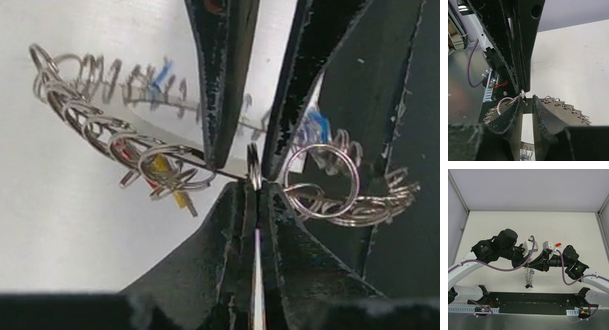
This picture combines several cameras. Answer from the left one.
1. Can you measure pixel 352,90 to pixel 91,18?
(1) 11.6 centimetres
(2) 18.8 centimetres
2
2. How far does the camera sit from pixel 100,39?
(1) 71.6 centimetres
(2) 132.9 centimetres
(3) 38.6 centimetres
3
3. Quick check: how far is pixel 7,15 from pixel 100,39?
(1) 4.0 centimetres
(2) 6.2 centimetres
2
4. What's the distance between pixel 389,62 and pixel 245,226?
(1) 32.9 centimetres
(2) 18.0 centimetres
1
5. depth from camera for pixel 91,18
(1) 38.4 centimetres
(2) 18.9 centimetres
1
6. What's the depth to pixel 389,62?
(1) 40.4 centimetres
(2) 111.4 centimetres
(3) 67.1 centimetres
1
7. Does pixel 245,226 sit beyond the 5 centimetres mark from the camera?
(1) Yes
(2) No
1
